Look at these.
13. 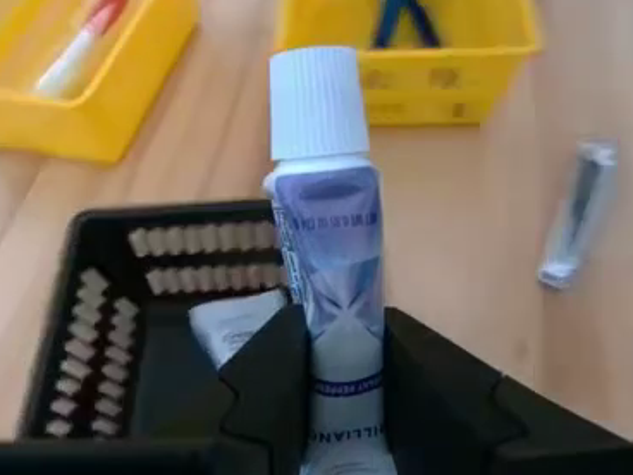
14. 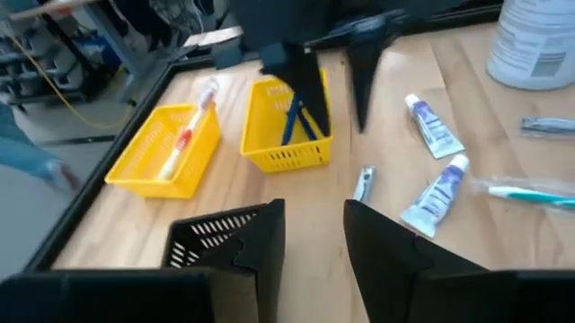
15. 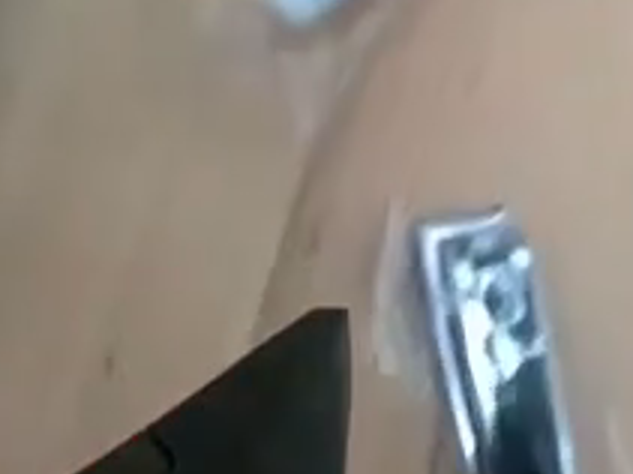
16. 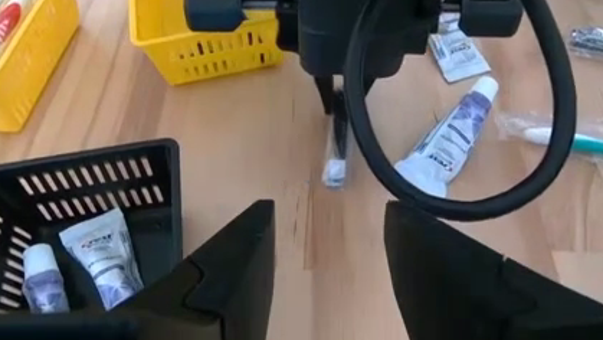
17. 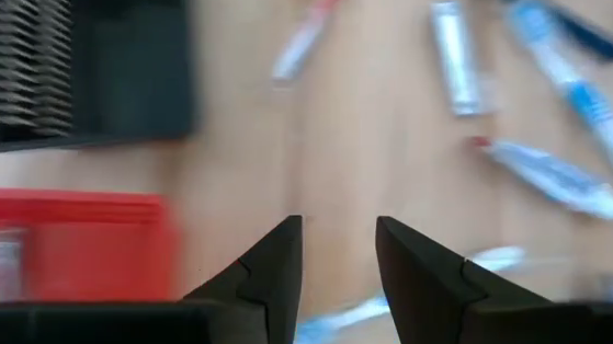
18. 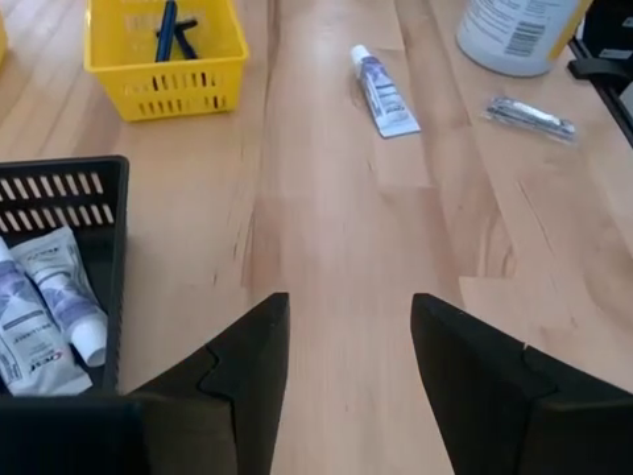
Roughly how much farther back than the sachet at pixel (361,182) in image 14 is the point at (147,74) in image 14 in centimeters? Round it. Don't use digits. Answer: two hundred thirty-eight centimetres
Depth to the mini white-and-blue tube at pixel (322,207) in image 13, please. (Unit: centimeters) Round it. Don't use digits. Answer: nine centimetres
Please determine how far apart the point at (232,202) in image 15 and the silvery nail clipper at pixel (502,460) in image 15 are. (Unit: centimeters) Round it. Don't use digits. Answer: six centimetres
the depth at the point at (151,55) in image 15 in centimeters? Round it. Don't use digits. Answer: sixteen centimetres
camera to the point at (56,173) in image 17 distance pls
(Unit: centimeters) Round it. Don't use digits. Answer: twenty-three centimetres
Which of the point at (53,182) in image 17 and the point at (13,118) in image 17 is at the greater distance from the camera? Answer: the point at (53,182) in image 17
